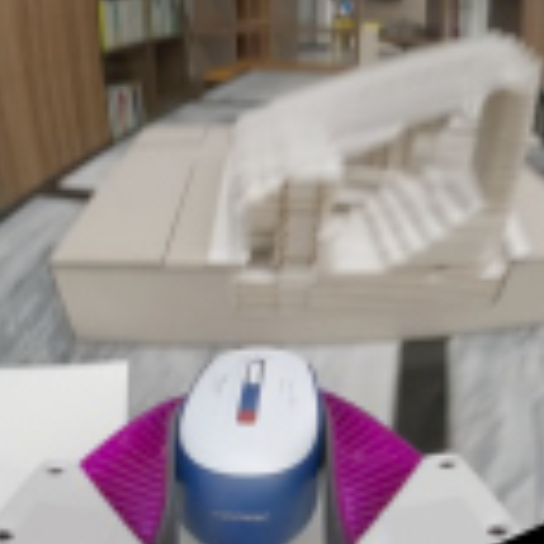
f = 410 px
> What depth does the camera see point x=139, y=40 at, in cm?
185.4 cm
> How far away from the viewer does point x=324, y=115 sit, in cm?
30.2 cm
> What is the depth separation between point x=418, y=253 and point x=432, y=30, the farther of the two, in cm?
201.8 cm
> What's the z-distance of point x=139, y=87 from the camera, in cm?
192.3 cm
> what depth is point x=494, y=409 at
I need it in cm.
28.7 cm
> how far away is point x=300, y=149 from the camera in this shot
I need it in cm.
27.2 cm
> Estimate how far point x=139, y=40 lies from point x=139, y=87 in the physical scene. I need it in cm.
27.0 cm
